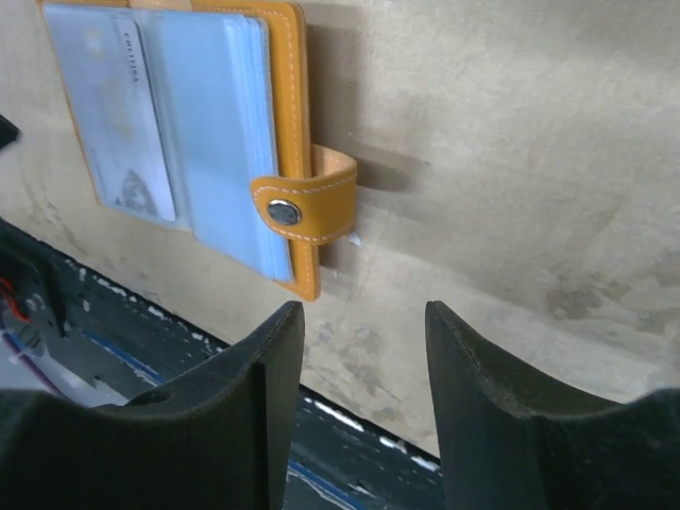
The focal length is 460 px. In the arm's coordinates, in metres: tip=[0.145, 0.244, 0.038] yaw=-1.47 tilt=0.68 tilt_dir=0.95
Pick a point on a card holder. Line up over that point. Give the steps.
Card holder: pixel (311, 190)
Where the gripper would land: (407, 271)
Gap right in the image ≈ -0.014 m
Gap up in the image ≈ 0.040 m
Image right, in the arm's axes = (cos(yaw), sin(yaw)) = (cos(-1.47), sin(-1.47)) = (0.101, -0.995)
Image up, in the arm's axes = (-sin(yaw), cos(yaw)) = (0.995, 0.101)
Move = gap right × image right + gap up × image up = -0.014 × (0.101, -0.995) + 0.040 × (0.995, 0.101) = (0.038, 0.018) m
Target = tip + move = (0.145, 0.244) + (0.038, 0.018) = (0.183, 0.262) m
Length of the move = √(0.038² + 0.018²) = 0.042 m
Lined up to begin with (within 0.02 m)? 0.042 ≥ 0.02, so no
